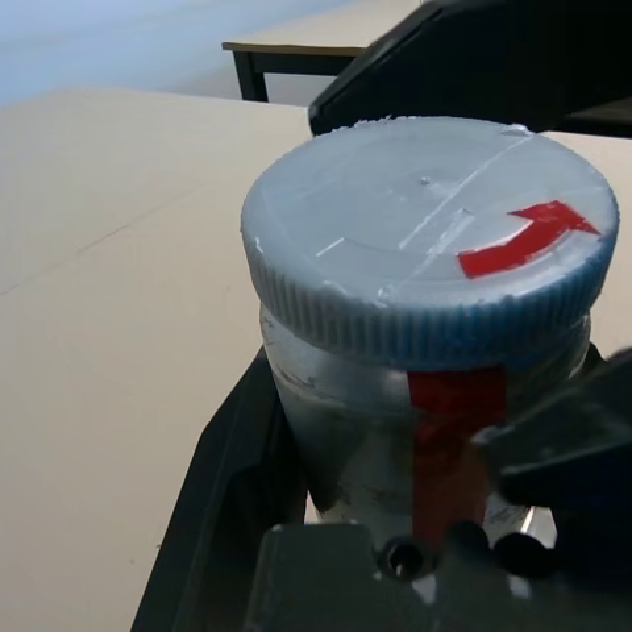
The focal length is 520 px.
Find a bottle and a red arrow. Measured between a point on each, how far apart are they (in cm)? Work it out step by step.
Bottle: at (429, 256), depth ≈ 6.3 cm
Red arrow: at (553, 217), depth ≈ 6.7 cm
Difference across the image ≈ 1.7 cm
Depth difference = 6.7 - 6.3 = 0.4 cm
Total distance = sqrt(difference across the image^2 + depth difference^2) = sqrt(1.7^2 + 0.4^2) = 1.7 cm
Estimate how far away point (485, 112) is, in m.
0.11
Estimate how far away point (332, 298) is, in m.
0.06
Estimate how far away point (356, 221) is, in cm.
6.9
